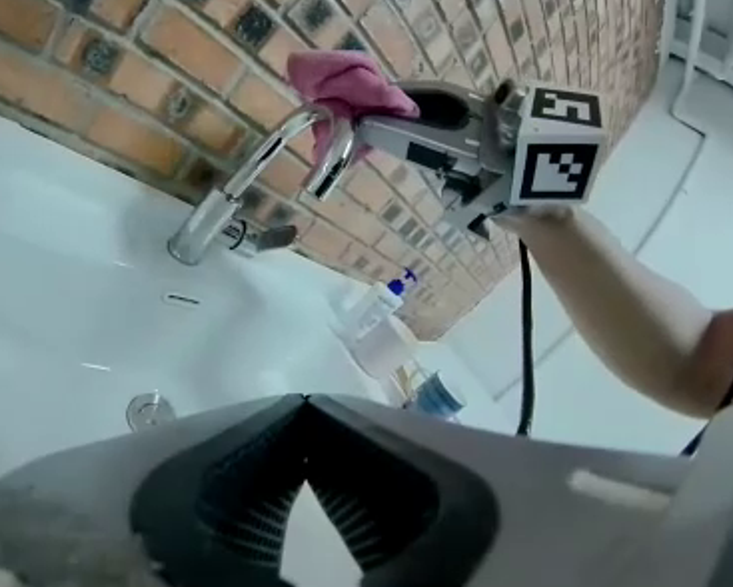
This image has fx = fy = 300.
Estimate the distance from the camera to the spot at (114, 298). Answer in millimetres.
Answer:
About 254 millimetres.
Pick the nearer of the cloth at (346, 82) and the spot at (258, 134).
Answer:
The cloth at (346, 82).
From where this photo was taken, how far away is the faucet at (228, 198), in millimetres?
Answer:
About 302 millimetres.
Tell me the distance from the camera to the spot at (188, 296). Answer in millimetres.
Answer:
About 335 millimetres.
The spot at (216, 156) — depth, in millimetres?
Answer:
About 327 millimetres.
